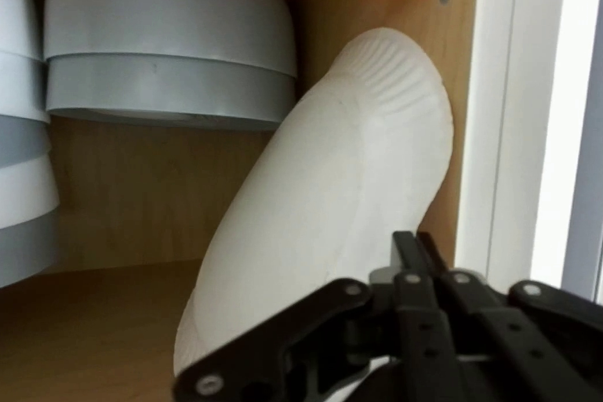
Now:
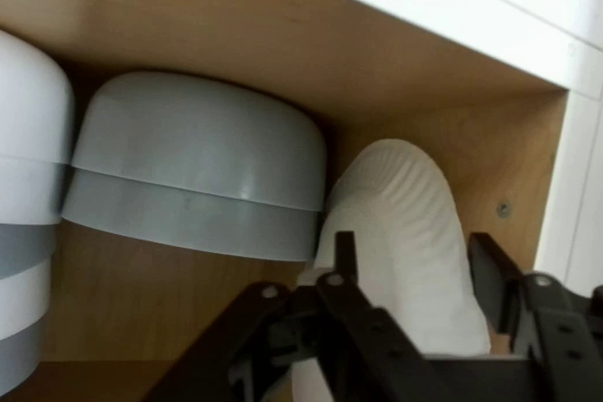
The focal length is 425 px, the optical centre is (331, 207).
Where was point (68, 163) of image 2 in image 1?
[41, 58]
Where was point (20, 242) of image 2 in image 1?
[9, 133]
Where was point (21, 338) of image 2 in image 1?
[33, 228]
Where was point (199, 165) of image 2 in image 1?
[160, 28]
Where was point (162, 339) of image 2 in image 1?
[178, 241]
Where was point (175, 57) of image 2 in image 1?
out of view
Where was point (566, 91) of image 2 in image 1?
out of view
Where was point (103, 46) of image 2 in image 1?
out of view
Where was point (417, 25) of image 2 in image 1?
out of view
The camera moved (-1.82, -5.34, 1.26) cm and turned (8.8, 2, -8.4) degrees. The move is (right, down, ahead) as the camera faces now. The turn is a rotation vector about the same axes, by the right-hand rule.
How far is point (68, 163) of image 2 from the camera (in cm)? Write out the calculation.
Match in image 1: (41, 58)
Lens distortion: small
Without the rotation = (41, 58) rotated by (-8.8, -2, 8.4) degrees = (53, 85)
Shift in y = 85 - 163 = -78 px
Pixels from centre = 85 - 207 = -122 px
Depth = (focal length × move down - pixels from centre × move ahead) / shift = (425 × (-5.34) - (-122) × 1.26) / (-78) = (-2269.5 - (-153.72)) / (-78) = -2115.78 / (-78) = 27.1 cm
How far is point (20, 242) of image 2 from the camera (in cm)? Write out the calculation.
Match in image 1: (9, 133)
Lens distortion: small
Without the rotation = (9, 133) rotated by (-8.8, -2, 8.4) degrees = (3, 150)
Shift in y = 150 - 242 = -92 px
Pixels from centre = 150 - 207 = -57 px
Depth = (focal length × move down - pixels from centre × move ahead) / shift = (425 × (-5.34) - (-57) × 1.26) / (-92) = (-2269.5 - (-71.82)) / (-92) = -2197.68 / (-92) = 23.9 cm
